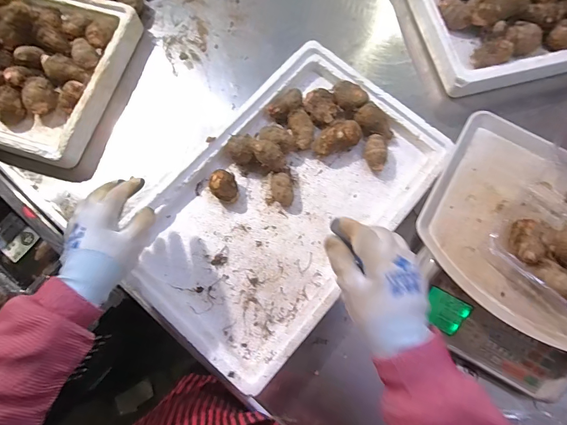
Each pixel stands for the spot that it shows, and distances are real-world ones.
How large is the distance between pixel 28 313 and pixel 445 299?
0.467 m

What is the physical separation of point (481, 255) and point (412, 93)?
0.331 metres

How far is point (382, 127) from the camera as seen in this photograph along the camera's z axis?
56.3 centimetres

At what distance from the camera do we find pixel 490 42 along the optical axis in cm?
59.7

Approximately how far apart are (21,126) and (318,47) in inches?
19.67

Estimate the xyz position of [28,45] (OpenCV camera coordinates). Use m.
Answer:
(-0.408, -0.268, 0.583)

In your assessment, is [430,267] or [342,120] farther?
[342,120]

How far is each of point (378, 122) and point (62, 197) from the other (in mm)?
522

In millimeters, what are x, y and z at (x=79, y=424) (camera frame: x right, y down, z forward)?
(-663, 691, 1183)

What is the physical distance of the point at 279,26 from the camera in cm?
65.5

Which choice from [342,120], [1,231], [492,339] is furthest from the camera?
[1,231]

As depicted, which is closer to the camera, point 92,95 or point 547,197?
point 547,197

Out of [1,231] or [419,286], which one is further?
[1,231]

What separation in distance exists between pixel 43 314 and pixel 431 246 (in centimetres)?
40.7

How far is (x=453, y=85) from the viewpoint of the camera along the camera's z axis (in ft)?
1.940

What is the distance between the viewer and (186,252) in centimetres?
53.1

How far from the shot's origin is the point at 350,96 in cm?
54.8

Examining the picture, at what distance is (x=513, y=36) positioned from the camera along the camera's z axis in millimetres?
597

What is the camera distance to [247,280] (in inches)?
20.53

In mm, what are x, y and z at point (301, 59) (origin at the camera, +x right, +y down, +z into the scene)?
(30, -249, 585)

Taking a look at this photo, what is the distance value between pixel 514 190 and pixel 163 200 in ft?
1.538

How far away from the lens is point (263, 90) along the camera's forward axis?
1.870 ft

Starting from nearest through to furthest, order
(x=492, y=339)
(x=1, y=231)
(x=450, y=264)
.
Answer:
(x=450, y=264) → (x=492, y=339) → (x=1, y=231)
